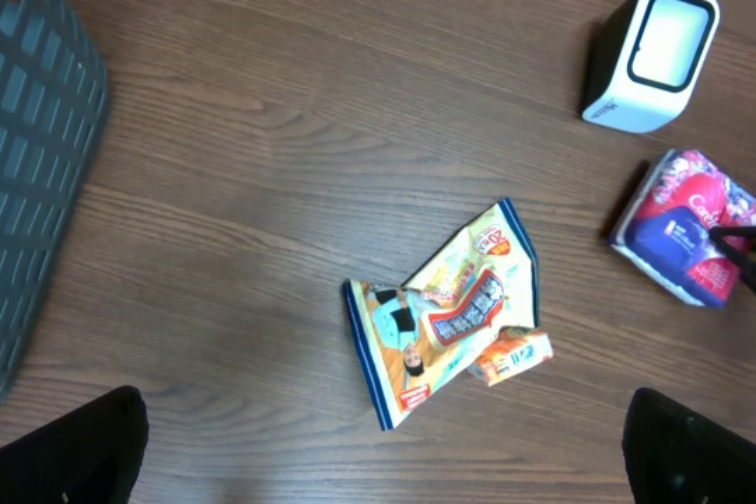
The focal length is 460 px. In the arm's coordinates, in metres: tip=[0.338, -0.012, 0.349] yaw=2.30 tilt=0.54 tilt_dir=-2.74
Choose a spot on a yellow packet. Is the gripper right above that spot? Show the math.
Yellow packet: pixel (427, 322)
Where the gripper would land: (306, 306)
Offset right in the picture ≈ 0.109 m
Offset up in the picture ≈ -0.012 m
Picture right, in the arm's axes = (cos(yaw), sin(yaw)) = (cos(2.30), sin(2.30)) = (-0.666, 0.746)
Picture up, in the arm's axes = (-sin(yaw), cos(yaw)) = (-0.746, -0.666)
Move = offset right × picture right + offset up × picture up = 0.109 × (-0.666, 0.746) + (-0.012) × (-0.746, -0.666) = (-0.064, 0.089) m
Target = tip + move = (0.338, -0.012) + (-0.064, 0.089) = (0.274, 0.077) m
Length of the move = √((-0.064)² + 0.089²) = 0.110 m
Lined up (within 0.02 m)? 0.110 ≥ 0.02, so no
